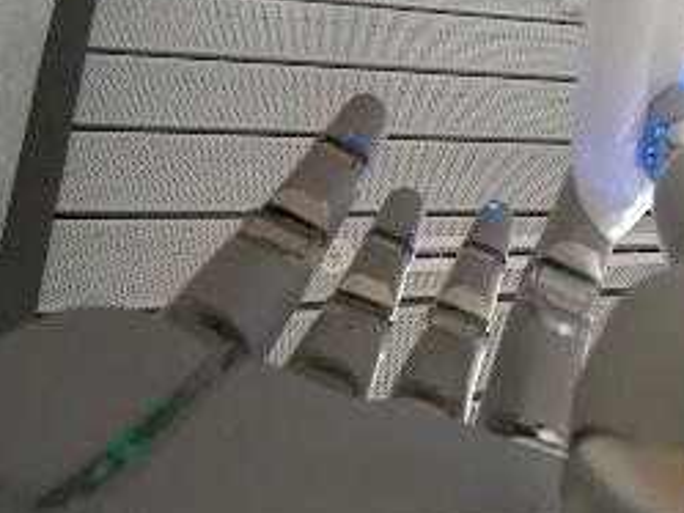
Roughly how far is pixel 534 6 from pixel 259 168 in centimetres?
87.6

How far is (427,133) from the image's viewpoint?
4.838 ft

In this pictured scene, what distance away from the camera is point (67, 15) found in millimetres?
1660

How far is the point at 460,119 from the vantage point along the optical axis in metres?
1.492

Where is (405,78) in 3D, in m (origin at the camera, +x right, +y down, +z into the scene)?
(0.169, -0.411, 1.546)

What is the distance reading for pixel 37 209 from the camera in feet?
4.704

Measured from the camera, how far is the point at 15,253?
54.73 inches

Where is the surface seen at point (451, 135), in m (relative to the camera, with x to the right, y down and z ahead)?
(0.272, -0.270, 1.470)

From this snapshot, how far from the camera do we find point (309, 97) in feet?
4.981

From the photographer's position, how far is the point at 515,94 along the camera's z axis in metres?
1.524

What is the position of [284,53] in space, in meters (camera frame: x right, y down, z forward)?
(-0.117, -0.455, 1.582)

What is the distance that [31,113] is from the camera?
1.534 metres

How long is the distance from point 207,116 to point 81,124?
24.4cm

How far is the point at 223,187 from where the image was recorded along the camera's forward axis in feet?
4.623
